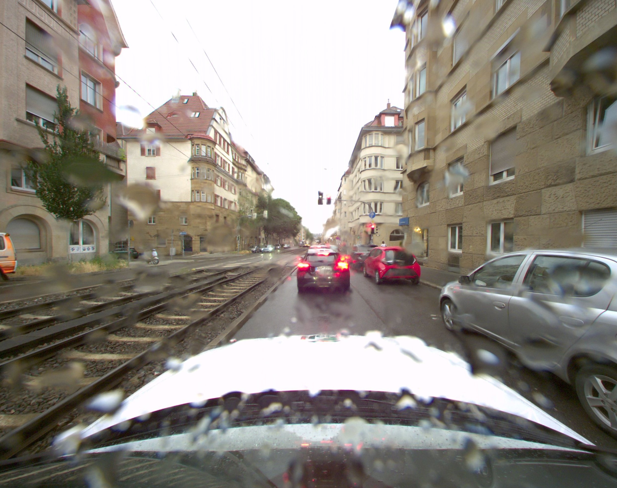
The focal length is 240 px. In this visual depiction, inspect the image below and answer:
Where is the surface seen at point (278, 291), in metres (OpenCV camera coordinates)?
(-0.98, 1.58, 8.03)

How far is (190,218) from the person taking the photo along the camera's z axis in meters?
35.1

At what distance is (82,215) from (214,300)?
11.0m

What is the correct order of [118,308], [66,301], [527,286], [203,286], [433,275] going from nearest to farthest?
[527,286] < [118,308] < [66,301] < [203,286] < [433,275]

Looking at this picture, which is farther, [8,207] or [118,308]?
[8,207]

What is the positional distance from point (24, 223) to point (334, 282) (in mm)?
18283

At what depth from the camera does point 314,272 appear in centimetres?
766

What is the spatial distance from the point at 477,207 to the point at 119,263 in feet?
63.4

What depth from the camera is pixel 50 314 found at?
5.87 m

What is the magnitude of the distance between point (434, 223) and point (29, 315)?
16.2 m

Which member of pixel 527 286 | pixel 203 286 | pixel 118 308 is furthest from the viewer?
pixel 203 286

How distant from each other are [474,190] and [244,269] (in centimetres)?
1335

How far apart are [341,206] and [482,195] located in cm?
5152

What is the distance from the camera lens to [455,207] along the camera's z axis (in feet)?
37.9

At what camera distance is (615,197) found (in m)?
5.20

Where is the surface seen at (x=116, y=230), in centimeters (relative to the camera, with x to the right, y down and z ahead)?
(-2907, -199, 3726)

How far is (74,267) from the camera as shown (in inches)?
474

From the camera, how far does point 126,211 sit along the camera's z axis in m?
39.2

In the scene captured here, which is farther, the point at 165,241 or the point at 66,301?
the point at 165,241

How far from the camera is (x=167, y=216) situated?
35.3 meters

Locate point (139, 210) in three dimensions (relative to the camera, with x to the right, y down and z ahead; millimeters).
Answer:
(-24411, -4723, 35409)

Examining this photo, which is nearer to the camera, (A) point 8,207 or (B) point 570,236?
(B) point 570,236

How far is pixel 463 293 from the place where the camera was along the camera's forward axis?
3747 millimetres
